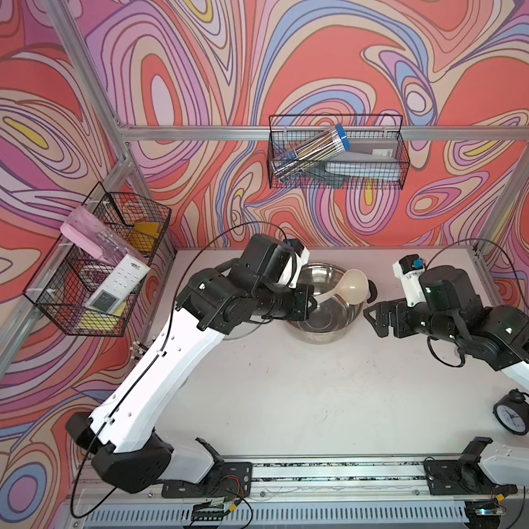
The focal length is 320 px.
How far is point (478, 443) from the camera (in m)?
0.68
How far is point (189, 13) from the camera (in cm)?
73.3
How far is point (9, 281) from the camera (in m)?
0.60
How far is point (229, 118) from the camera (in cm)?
90.5
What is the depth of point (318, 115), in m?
0.91
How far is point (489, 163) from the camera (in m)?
1.01
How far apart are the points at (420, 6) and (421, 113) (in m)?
0.24
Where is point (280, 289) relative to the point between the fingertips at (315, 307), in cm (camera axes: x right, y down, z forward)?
-6.1, -4.0, -11.9
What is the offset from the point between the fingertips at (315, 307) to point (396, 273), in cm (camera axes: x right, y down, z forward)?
15.3, -6.7, -3.7
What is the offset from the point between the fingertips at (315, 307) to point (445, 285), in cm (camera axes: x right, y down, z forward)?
18.8, -4.7, -17.9
